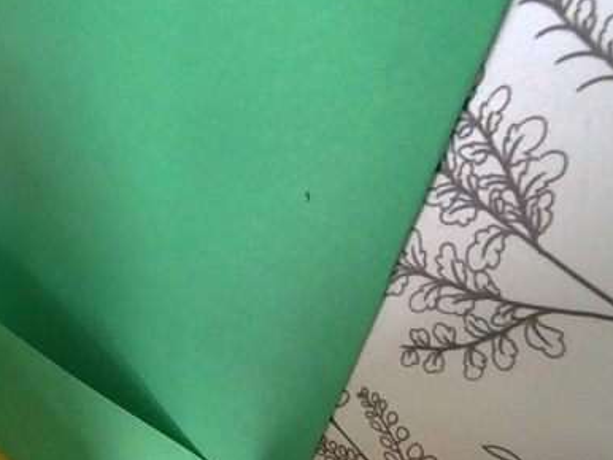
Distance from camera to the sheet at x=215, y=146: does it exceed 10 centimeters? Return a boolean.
False

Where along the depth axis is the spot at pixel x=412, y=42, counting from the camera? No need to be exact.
7 centimeters from the camera.

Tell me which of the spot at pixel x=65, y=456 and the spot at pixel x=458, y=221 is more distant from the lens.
The spot at pixel x=65, y=456 sits farther back.

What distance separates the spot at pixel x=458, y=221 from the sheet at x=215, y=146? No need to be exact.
It's about 3 centimeters.

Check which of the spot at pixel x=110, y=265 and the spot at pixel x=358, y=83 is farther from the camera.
My answer is the spot at pixel x=110, y=265.

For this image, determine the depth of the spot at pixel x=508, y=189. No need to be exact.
Depth: 7 centimeters.

